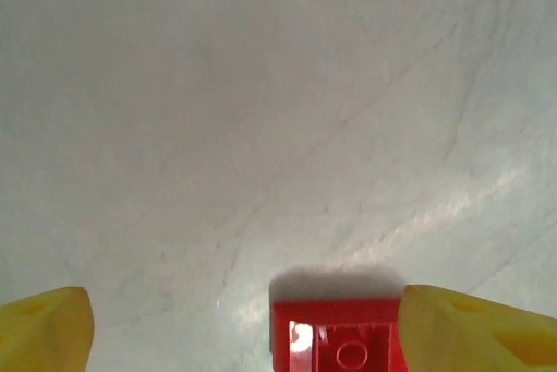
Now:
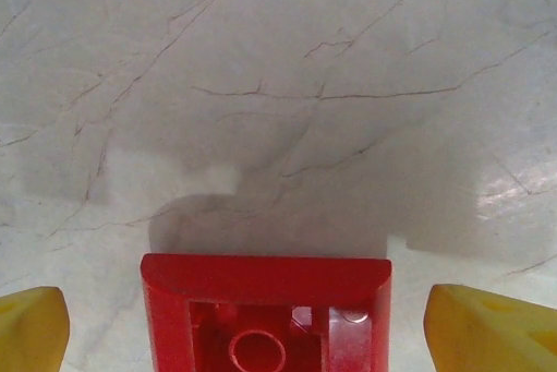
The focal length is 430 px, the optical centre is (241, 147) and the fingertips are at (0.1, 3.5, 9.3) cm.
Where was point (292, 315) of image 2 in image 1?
[371, 331]
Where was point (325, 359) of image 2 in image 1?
[390, 354]
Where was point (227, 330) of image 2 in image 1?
[333, 344]
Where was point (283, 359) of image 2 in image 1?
[366, 357]
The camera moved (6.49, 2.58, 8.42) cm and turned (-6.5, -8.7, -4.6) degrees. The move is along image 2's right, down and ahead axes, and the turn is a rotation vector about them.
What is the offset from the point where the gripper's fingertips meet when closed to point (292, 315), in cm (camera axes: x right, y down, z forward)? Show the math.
Same point in image 1: (371, 331)
Lens distortion: small
With the camera's turn undone = (371, 331) rotated by (6.5, 8.7, 4.6) degrees = (425, 297)
Disparity in x = 425 - 292 = 133 px
Pixels from centre = 425 - 241 = 184 px
Depth = (focal length * move right - pixels from centre * move ahead) / disparity = (430 * 6.49 - 184 * 8.42) / 133 = (2790.7 - 1549.28) / 133 = 1241.42 / 133 = 9.3 cm
Right of the camera = (x - centre x) * depth / focal length = (292 - 241) * 9.3 / 430 = 1.1 cm
Down from the camera = (y - centre y) * depth / focal length = (315 - 147) * 9.3 / 430 = 3.6 cm
Offset = (right, down, depth) - fingertips = (1.1, 3.6, 9.3) - (0.1, 3.5, 9.3) = (1.0, 0.1, 0.0) cm
Is that point where the fingertips would close? yes
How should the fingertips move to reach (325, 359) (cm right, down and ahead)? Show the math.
Same point in image 1: (390, 354)
Lens distortion: small
With the camera's turn undone = (390, 354) rotated by (6.5, 8.7, 4.6) degrees = (442, 321)
Disparity in x = 442 - 325 = 117 px
Pixels from centre = 442 - 241 = 201 px
Depth = (focal length * move right - pixels from centre * move ahead) / disparity = (430 * 6.49 - 201 * 8.42) / 117 = (2790.7 - 1692.42) / 117 = 1098.28 / 117 = 9.4 cm
Right of the camera = (x - centre x) * depth / focal length = (325 - 241) * 9.4 / 430 = 1.8 cm
Down from the camera = (y - centre y) * depth / focal length = (359 - 147) * 9.4 / 430 = 4.6 cm
Offset = (right, down, depth) - fingertips = (1.8, 4.6, 9.4) - (0.1, 3.5, 9.3) = (1.7, 1.1, 0.1) cm
Is that point where the fingertips would close? maybe
